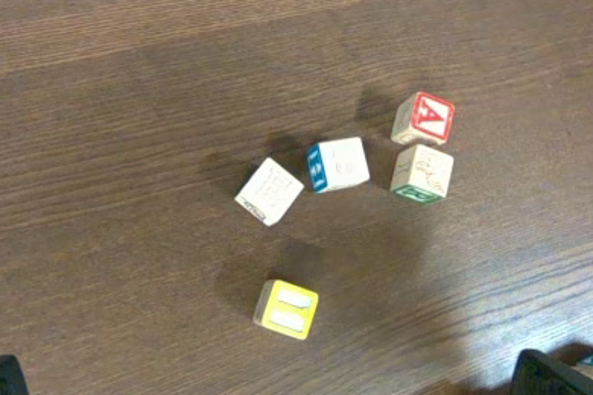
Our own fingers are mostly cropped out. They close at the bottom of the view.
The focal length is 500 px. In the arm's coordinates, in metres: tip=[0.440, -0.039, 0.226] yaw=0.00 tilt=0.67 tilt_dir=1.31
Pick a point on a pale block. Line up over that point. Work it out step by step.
Pale block: pixel (272, 189)
Going straight down, the gripper lands at: (198, 324)
Offset right in the picture ≈ 0.043 m
Offset up in the picture ≈ 0.086 m
Picture right, in the arm's axes = (cos(yaw), sin(yaw)) = (cos(0.00), sin(0.00)) = (1.000, 0.000)
Picture up, in the arm's axes = (-sin(yaw), cos(yaw)) = (0.000, 1.000)
Move = offset right · picture right + offset up · picture up = 0.043 · (1.000, 0.000) + 0.086 · (0.000, 1.000) = (0.043, 0.086) m
Target = tip + move = (0.440, -0.039) + (0.043, 0.086) = (0.483, 0.047) m
Distance to move = √(0.043² + 0.086²) = 0.096 m
Lined up already (within 0.02 m)? 0.096 ≥ 0.02, so no
